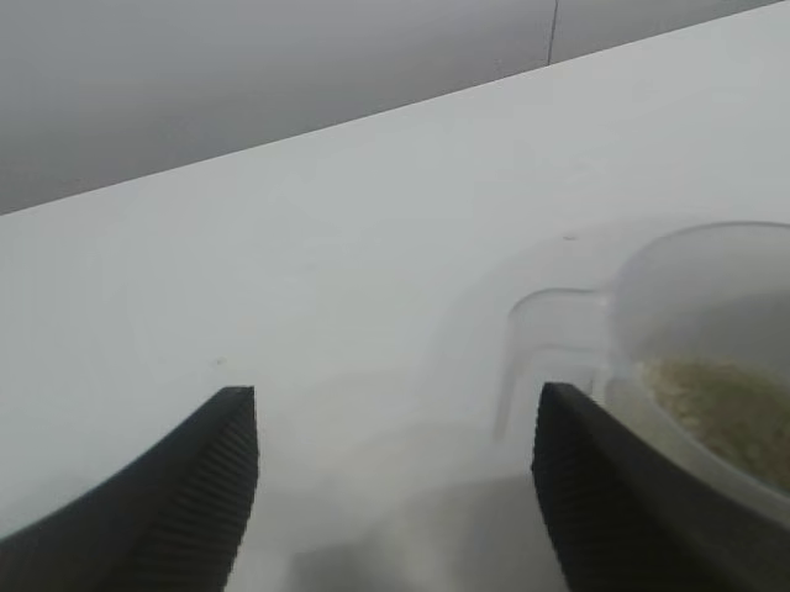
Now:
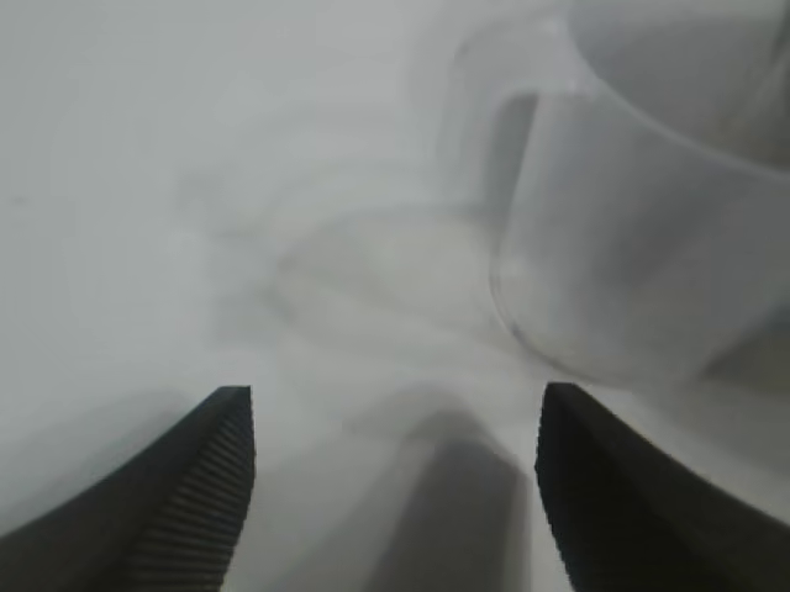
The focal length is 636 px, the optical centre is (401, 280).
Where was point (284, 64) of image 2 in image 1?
[302, 496]
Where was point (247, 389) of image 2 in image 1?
on the gripper
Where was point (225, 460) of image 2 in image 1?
on the gripper
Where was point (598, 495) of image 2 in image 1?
on the gripper
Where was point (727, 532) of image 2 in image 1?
on the gripper
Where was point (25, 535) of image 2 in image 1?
on the gripper
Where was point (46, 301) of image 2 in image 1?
out of view
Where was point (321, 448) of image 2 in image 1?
out of view
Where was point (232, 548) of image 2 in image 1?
on the gripper
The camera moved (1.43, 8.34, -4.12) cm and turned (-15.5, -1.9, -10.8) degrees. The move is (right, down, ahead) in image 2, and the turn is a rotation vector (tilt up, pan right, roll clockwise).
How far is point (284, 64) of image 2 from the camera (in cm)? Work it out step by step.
Same point in image 1: (302, 496)
Lens distortion: small
With the camera's turn undone = (302, 496) rotated by (15.5, 1.9, 10.8) degrees = (307, 298)
Shift in y = 298 - 64 = 234 px
Pixels from centre = 298 - 280 = 18 px
Depth = (focal length × move down - pixels from centre × move ahead) / shift = (636 × 8.34 - 18 × (-4.12)) / 234 = (5304.24 - (-74.16)) / 234 = 5378.4 / 234 = 23.0 cm
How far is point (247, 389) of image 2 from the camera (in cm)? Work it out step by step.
Same point in image 1: it moves with the camera, so can't triangulate
Depth ≈ 11.7 cm
